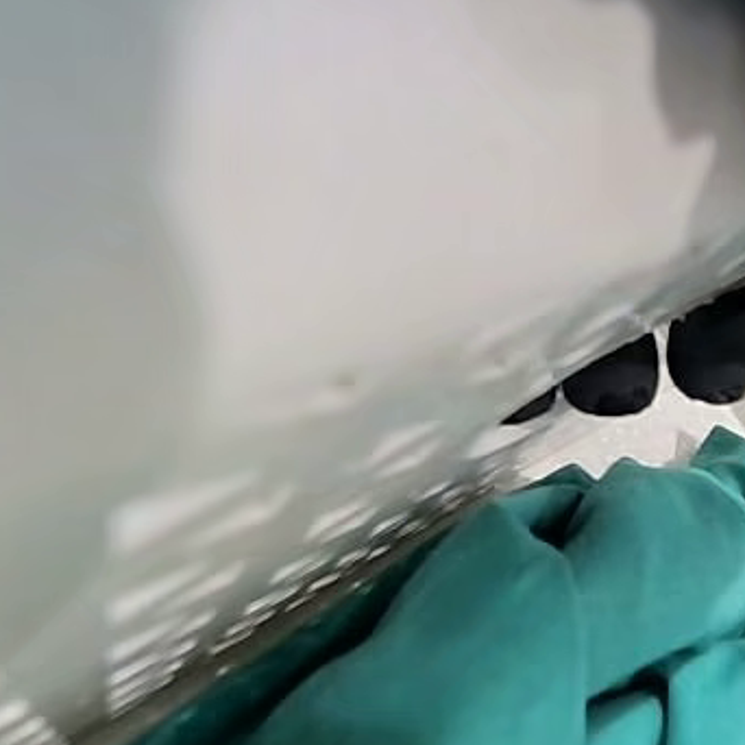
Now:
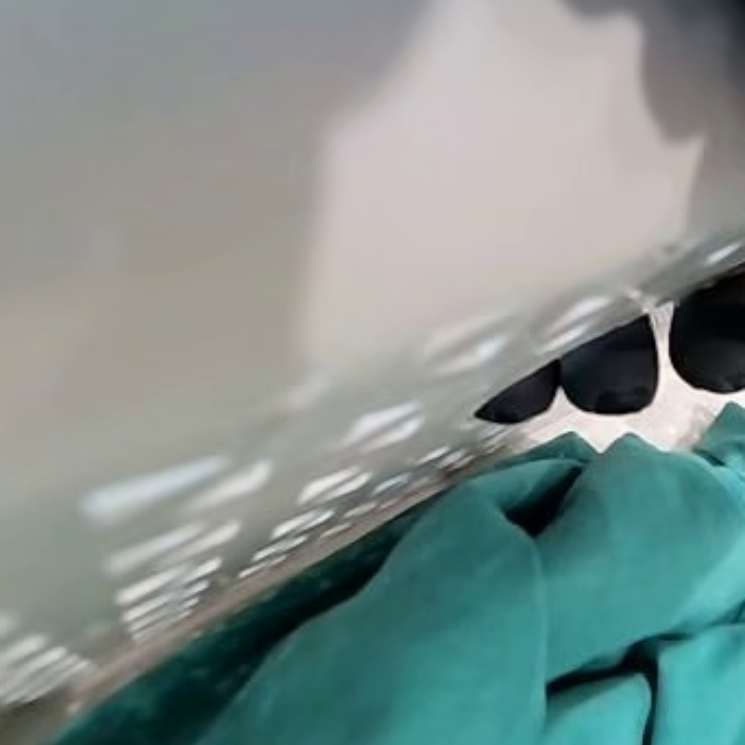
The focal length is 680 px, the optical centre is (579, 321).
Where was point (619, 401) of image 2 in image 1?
on the gripper
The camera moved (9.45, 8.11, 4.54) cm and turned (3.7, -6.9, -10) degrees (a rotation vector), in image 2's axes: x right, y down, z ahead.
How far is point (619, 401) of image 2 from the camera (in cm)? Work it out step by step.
In image 1: it moves with the camera, so can't triangulate
Depth by eye ≈ 12.1 cm
